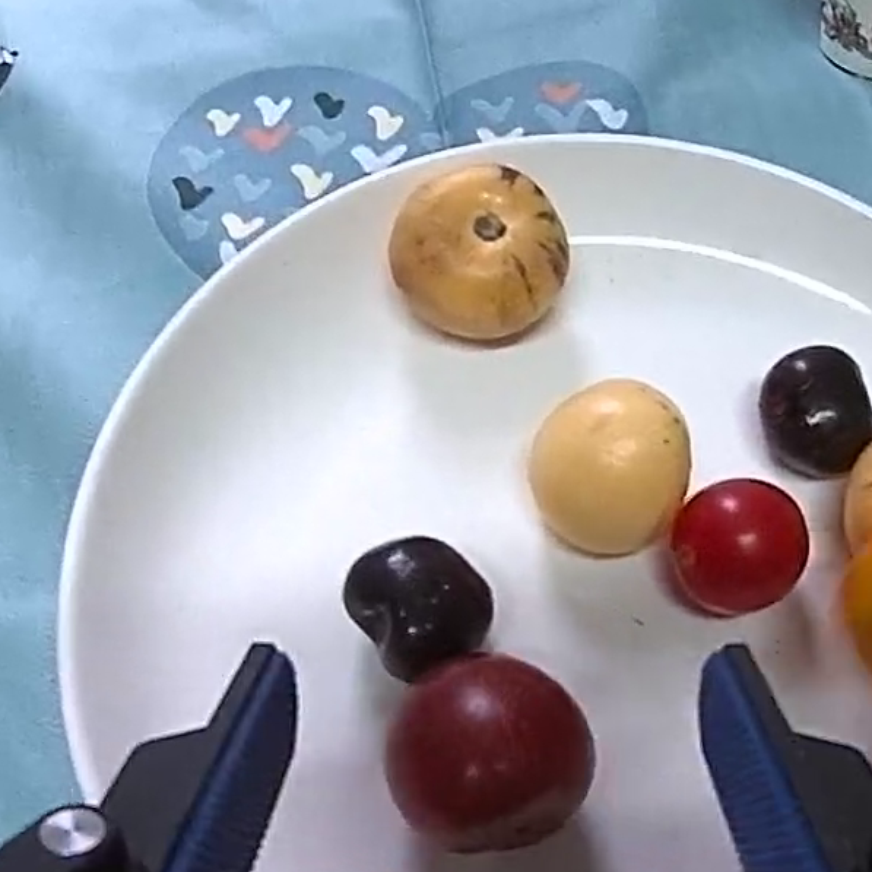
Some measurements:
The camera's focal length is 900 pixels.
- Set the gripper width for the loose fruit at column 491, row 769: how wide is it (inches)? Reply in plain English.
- Side to side, the width of the loose fruit at column 491, row 769 is about 1.5in.
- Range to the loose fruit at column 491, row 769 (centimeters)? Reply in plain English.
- In camera coordinates, the loose fruit at column 491, row 769 has a depth of 14.9cm.
